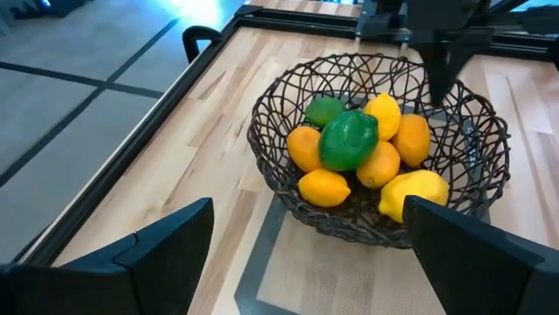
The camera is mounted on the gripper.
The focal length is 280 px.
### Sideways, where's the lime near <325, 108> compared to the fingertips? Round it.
2 inches right

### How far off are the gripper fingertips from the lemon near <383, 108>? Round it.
13 inches

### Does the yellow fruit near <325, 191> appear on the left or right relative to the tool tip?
right

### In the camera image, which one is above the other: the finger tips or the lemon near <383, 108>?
the lemon near <383, 108>

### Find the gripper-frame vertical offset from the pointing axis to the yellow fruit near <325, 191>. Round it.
4 inches down

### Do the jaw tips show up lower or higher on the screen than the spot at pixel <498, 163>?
lower

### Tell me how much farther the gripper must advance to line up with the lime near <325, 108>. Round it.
14 inches

